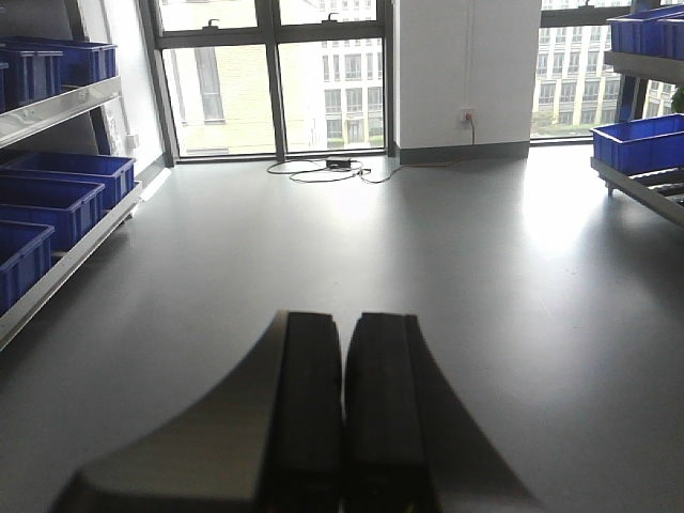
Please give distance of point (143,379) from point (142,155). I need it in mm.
I'd say 2195 mm.

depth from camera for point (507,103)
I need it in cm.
Close to 344.9 cm.

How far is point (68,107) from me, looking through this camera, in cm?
Point (68,107) sits about 218.3 cm away.

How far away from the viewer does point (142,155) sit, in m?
Approximately 3.442 m.

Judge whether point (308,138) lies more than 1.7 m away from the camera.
Yes

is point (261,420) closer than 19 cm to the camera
Yes

